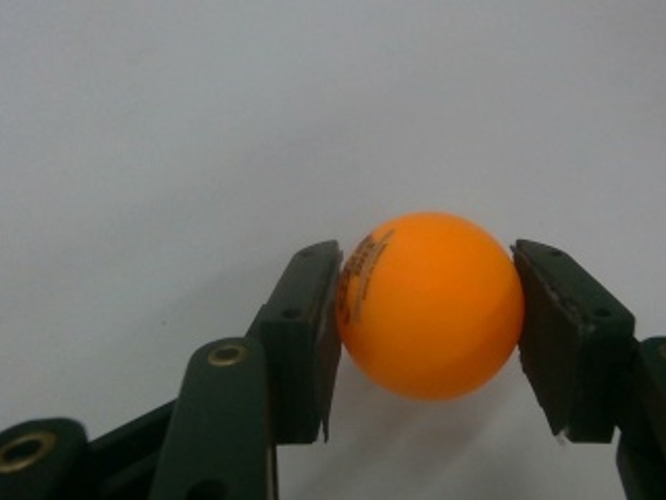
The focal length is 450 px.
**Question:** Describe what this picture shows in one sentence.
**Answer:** Two dark gripper fingers are holding an orange ball with dark printing on it in front of a plain, pale grey surface.

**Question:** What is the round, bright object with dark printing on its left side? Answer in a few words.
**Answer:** An orange ping-pong ball

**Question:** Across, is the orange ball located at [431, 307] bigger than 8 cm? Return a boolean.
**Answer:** false

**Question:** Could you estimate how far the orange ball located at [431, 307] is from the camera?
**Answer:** ~7.1 cm

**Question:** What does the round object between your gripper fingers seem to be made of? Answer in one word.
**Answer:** Plastic

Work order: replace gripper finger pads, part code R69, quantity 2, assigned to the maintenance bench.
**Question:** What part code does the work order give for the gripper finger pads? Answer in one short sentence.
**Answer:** The part code is R69.

